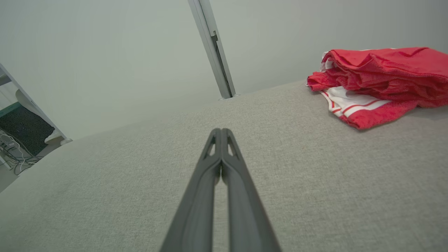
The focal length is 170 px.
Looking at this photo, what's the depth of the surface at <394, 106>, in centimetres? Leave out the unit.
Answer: 22.1
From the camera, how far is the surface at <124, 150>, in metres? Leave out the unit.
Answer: 0.363
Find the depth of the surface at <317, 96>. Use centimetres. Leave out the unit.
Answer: 32.0
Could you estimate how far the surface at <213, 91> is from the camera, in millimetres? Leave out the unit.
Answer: 757
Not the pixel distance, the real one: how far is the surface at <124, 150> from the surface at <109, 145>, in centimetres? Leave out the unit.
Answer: 8.9
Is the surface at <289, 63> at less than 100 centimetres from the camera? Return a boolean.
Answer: True
